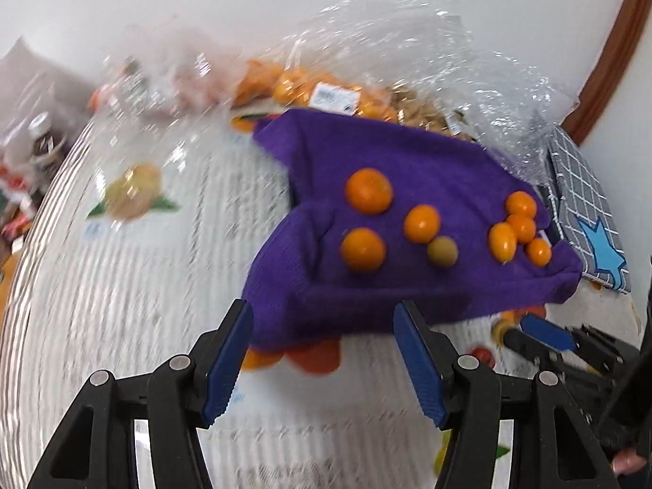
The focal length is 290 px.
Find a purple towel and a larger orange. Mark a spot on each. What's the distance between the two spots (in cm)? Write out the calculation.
Purple towel: at (303, 294), depth ≈ 16.6 cm
Larger orange: at (366, 189), depth ≈ 24.1 cm
Gap in the image plane ≈ 8.5 cm
Depth gap = 24.1 - 16.6 = 7.5 cm
Straight-line distance = sqrt(gap in the image plane^2 + depth gap^2) = sqrt(8.5^2 + 7.5^2) = 11.3 cm
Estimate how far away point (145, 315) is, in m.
0.165
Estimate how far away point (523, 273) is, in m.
0.264
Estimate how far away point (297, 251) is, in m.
0.181
